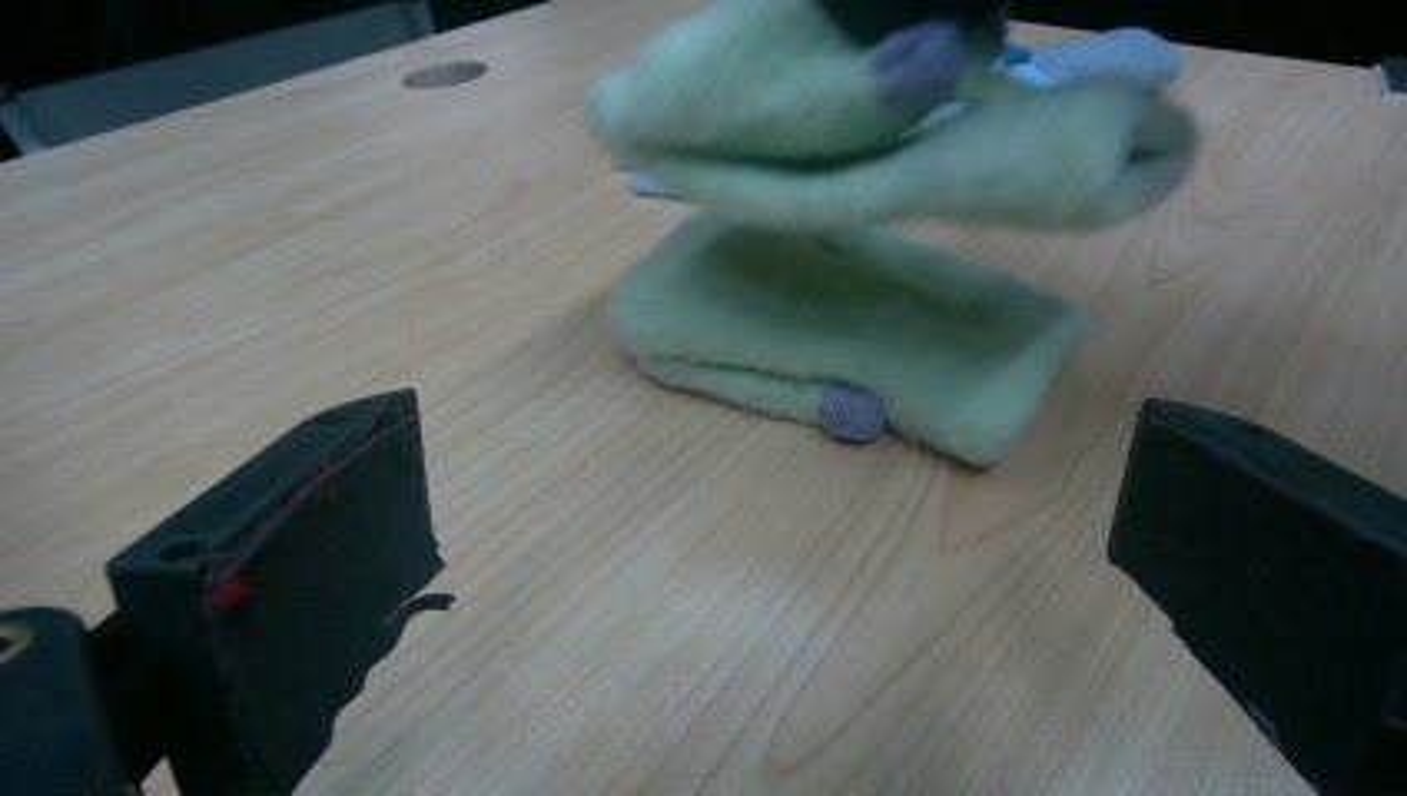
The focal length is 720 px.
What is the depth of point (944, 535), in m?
0.153
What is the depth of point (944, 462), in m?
0.169
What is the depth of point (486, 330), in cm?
22.2
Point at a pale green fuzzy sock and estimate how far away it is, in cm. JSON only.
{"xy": [764, 316], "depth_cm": 18.4}
